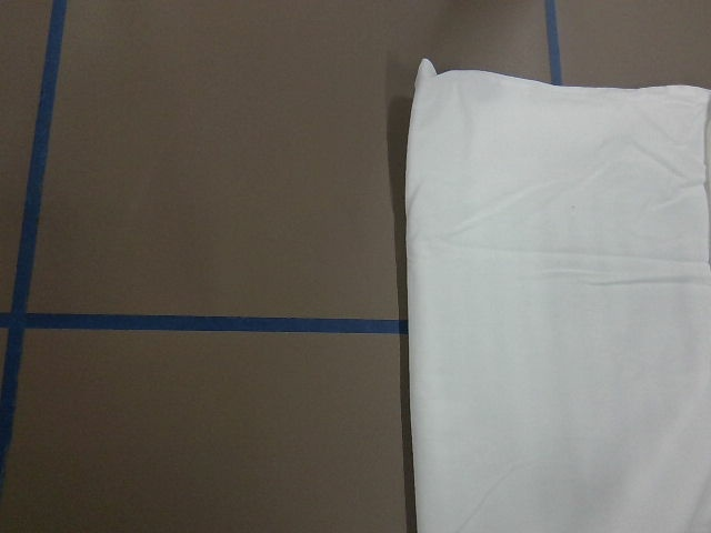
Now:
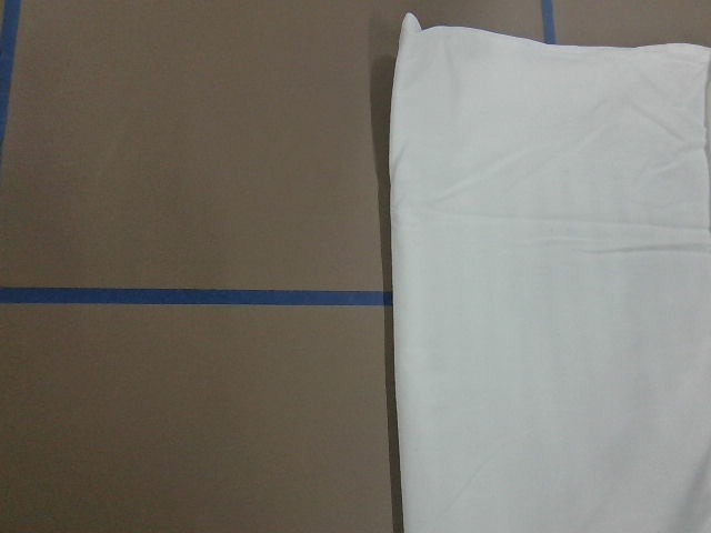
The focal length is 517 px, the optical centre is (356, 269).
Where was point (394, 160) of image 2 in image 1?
[410, 195]
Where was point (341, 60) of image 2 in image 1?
[360, 101]
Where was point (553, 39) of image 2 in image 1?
[560, 80]
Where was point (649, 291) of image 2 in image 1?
[651, 322]
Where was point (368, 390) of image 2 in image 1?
[384, 415]
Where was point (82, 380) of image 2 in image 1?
[115, 403]
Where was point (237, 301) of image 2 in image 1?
[261, 328]
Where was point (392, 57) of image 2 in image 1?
[408, 98]
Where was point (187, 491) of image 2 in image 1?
[212, 510]
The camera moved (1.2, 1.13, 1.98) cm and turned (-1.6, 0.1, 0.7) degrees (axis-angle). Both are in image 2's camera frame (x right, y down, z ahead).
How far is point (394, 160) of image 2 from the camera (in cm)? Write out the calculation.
Match in image 1: (410, 195)
Lens distortion: small
Without the rotation = (410, 195) rotated by (1.6, -0.1, -0.7) degrees = (408, 180)
Shift in y = 180 - 160 = 20 px
Pixels from centre = 180 - 269 = -89 px
Depth = (focal length × move down - pixels from centre × move ahead) / shift = (517 × 1.13 - (-89) × 1.98) / 20 = (584.21 - (-176.22)) / 20 = 760.43 / 20 = 38.0 cm
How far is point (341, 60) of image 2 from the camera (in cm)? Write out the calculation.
Match in image 1: (360, 101)
Lens distortion: small
Without the rotation = (360, 101) rotated by (1.6, -0.1, -0.7) degrees = (357, 85)
Shift in y = 85 - 60 = 25 px
Pixels from centre = 85 - 269 = -184 px
Depth = (focal length × move down - pixels from centre × move ahead) / shift = (517 × 1.13 - (-184) × 1.98) / 25 = (584.21 - (-364.32)) / 25 = 948.53 / 25 = 37.9 cm
